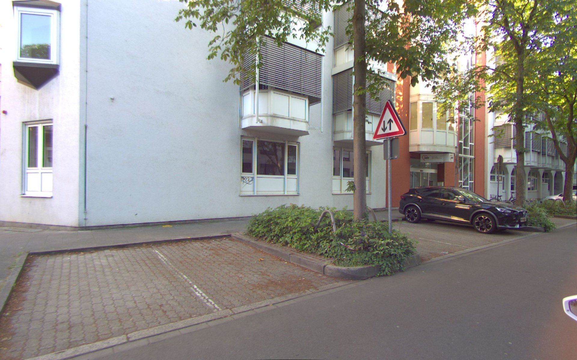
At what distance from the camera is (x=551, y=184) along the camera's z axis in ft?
127

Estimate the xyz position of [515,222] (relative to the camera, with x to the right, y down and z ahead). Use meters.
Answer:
(7.96, 1.37, 10.45)

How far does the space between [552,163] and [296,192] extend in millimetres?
35068

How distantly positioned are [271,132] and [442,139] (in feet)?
37.6

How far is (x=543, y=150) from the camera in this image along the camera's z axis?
2927 centimetres

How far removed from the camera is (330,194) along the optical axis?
44.7 ft

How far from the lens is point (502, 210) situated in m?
9.94

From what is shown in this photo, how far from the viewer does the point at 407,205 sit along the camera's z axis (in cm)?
1247

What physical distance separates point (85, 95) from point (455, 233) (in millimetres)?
11639

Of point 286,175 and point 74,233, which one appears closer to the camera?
point 74,233

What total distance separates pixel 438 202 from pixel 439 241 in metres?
3.73

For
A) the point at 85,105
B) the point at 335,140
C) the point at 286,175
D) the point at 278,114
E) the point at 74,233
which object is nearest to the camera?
the point at 74,233

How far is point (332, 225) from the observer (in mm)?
5906

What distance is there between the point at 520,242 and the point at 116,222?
11272 millimetres

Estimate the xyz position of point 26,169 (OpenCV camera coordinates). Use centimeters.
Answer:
(-777, -35, 870)

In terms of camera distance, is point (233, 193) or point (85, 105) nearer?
point (85, 105)

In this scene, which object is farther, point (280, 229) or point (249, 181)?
point (249, 181)

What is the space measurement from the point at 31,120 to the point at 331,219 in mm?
9152

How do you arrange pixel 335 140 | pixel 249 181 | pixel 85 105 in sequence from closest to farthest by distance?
1. pixel 85 105
2. pixel 249 181
3. pixel 335 140

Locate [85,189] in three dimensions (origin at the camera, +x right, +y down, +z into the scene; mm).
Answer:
(-5577, 180, 8044)

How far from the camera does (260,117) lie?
10.2 m

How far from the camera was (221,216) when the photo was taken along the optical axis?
10.4 metres

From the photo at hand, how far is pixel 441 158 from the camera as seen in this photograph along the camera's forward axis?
1808 cm
